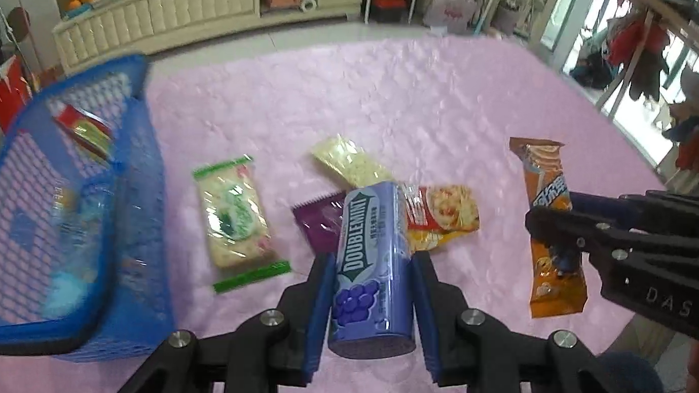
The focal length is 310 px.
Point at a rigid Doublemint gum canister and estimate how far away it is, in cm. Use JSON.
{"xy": [372, 309], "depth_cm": 9.5}
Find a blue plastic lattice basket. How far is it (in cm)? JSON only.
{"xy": [124, 316], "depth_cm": 11.4}
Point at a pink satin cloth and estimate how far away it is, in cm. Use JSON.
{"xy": [437, 110], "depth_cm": 40.4}
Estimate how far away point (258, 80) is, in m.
0.40
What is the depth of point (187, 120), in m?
0.34
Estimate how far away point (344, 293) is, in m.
0.10
